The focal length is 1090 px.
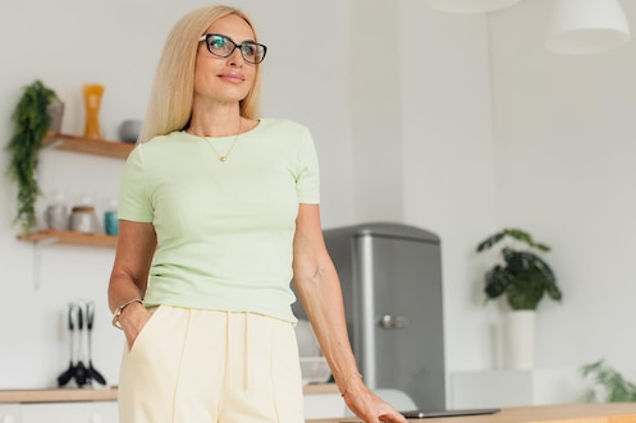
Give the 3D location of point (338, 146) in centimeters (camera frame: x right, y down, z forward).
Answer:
(10, -33, 546)

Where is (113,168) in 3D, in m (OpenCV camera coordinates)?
(-0.83, -0.18, 4.45)

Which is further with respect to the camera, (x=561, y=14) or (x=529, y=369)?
(x=529, y=369)

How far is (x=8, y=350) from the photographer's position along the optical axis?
4057mm

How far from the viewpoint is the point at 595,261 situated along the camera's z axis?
17.5 ft

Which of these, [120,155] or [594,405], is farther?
[120,155]

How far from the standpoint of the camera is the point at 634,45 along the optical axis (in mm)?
5293

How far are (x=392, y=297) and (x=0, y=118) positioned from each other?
1789 mm

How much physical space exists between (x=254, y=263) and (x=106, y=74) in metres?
2.92

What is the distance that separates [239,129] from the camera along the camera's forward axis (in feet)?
6.20

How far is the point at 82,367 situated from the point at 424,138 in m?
2.15

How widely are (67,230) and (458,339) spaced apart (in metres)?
2.18

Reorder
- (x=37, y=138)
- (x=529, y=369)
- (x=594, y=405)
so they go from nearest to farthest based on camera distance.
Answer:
(x=594, y=405) < (x=37, y=138) < (x=529, y=369)

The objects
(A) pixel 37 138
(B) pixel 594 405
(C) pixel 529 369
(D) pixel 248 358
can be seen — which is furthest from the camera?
(C) pixel 529 369

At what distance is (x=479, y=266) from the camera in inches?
223

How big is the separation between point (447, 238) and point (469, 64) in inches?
38.8

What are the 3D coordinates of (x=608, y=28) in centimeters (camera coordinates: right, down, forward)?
(91, -57, 338)

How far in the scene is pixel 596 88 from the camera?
5420mm

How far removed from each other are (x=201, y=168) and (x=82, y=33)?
2.81 m

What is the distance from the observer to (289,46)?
17.3 feet

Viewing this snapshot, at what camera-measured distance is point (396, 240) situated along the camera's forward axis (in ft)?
15.7

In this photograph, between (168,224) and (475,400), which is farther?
(475,400)

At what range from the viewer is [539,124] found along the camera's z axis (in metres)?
5.65
